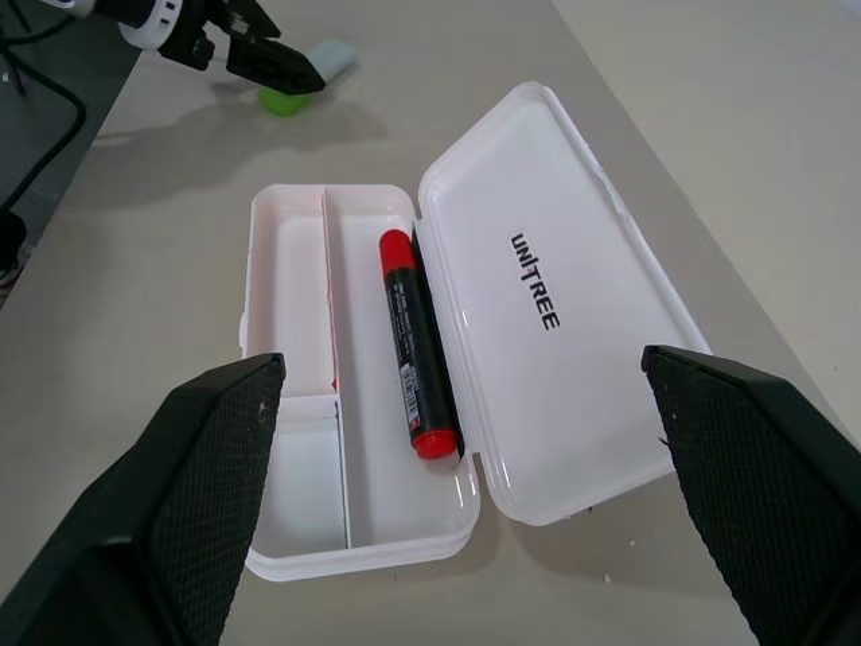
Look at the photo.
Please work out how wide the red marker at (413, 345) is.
About 0.7 inches.
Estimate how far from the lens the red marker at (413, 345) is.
About 9.1 inches.
